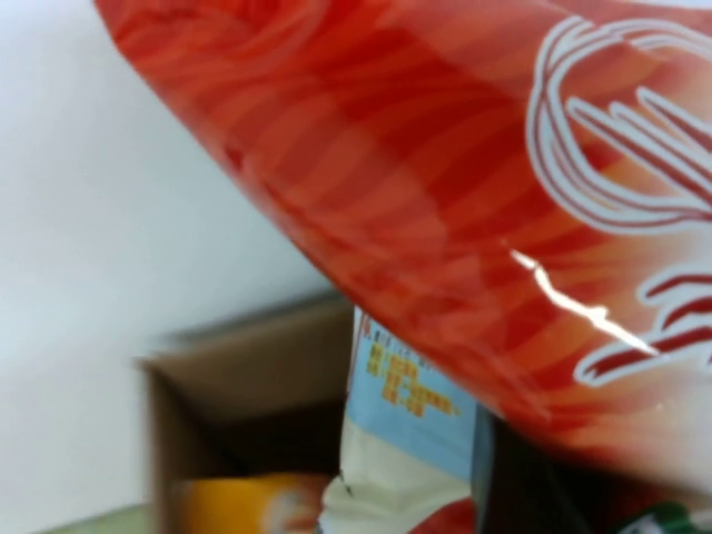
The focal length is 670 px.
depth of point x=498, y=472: 0.08 metres
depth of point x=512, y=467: 0.08 metres
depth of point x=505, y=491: 0.08 metres
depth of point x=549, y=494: 0.08 metres
